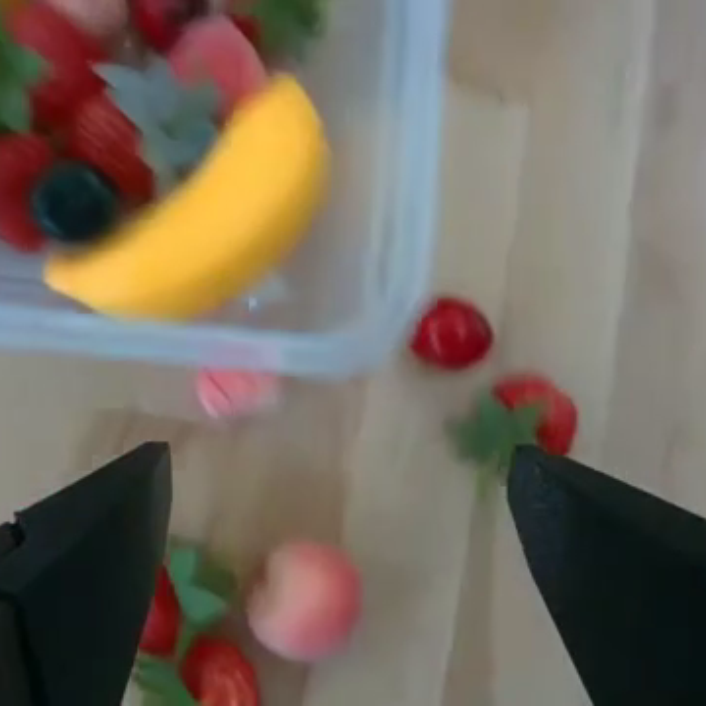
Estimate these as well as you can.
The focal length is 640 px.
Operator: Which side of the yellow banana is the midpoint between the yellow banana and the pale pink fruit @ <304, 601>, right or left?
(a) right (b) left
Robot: (a)
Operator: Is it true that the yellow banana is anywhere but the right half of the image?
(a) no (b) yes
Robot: (b)
